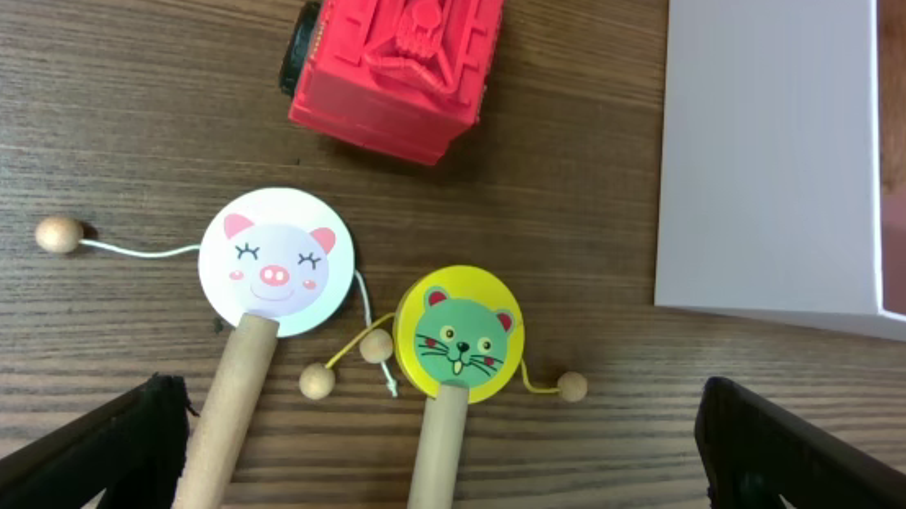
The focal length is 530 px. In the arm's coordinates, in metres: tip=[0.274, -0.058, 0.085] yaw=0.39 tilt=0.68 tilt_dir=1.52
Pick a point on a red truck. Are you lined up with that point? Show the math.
Red truck: at (391, 45)
Where the gripper would land if it went straight down: (354, 351)
Error right in the picture ≈ -0.003 m
Error up in the picture ≈ 0.081 m
Picture right, in the arm's axes = (cos(yaw), sin(yaw)) = (cos(0.39), sin(0.39)) = (0.925, 0.380)
Picture up, in the arm's axes = (-sin(yaw), cos(yaw)) = (-0.380, 0.925)
Move = error right * picture right + error up * picture up = -0.003 * (0.925, 0.380) + 0.081 * (-0.380, 0.925) = (-0.034, 0.074) m
New position = tip + move = (0.274, -0.058) + (-0.034, 0.074) = (0.240, 0.016) m
Length of the move = sqrt((-0.034)^2 + 0.074^2) = 0.081 m
Lined up (within 0.02 m)? 0.081 >= 0.02, so no
